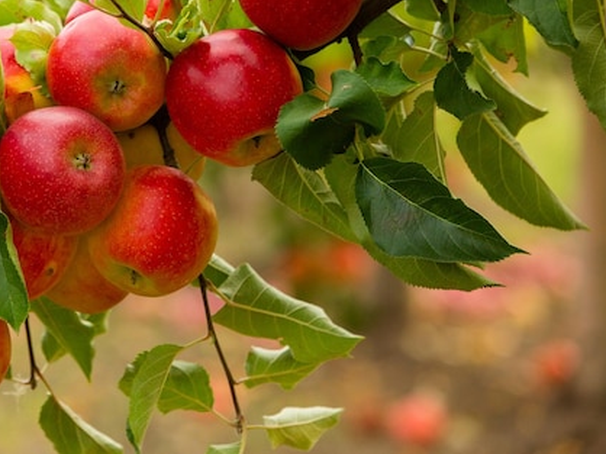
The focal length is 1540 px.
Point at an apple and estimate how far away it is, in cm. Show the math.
Position in the image: (231, 95)
Edge pixels: (216, 160), (247, 29)
Size in the image = sqrt((247 - 216)**2 + (160 - 29)**2) = 135 px
Actual size ~ 7.4 cm
Depth = focal length * actual size / size in the image = 1540 * 7.4 / 135 = 84.4 cm
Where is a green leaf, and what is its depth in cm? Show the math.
Position in the image: (422, 216)
Edge pixels: (357, 179), (500, 258)
Size in the image = sqrt((500 - 357)**2 + (258 - 179)**2) = 163 px
Actual size ~ 8.6 cm
Depth = focal length * actual size / size in the image = 1540 * 8.6 / 163 = 81.3 cm
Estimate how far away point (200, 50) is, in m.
0.859
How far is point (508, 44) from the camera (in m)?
0.953
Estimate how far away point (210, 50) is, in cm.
85.5
